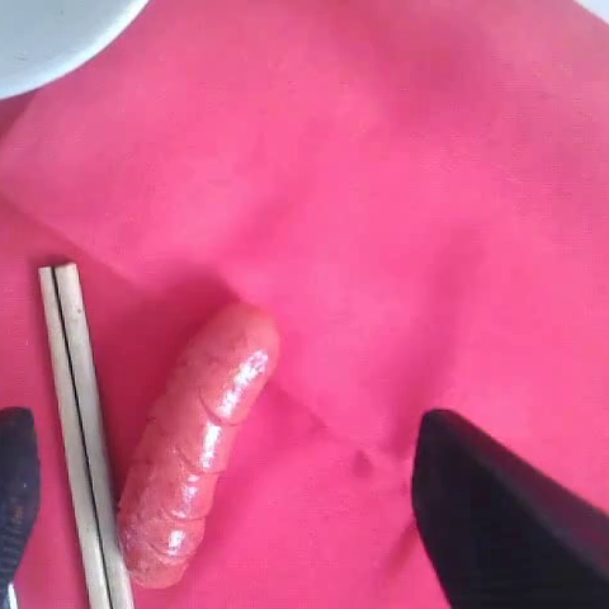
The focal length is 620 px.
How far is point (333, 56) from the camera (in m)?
0.196
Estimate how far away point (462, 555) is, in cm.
9.1
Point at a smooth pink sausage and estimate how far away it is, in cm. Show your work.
Pixel: (222, 371)
Opposite edges: (133, 577), (248, 306)
Apparent span = √((248 − 133)² + (577 − 306)²) = 294 px
Actual span ≈ 9.3 cm
Depth = focal length × actual span / apparent span = 620 × 9.3 / 294 = 19.6 cm
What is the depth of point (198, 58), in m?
0.201
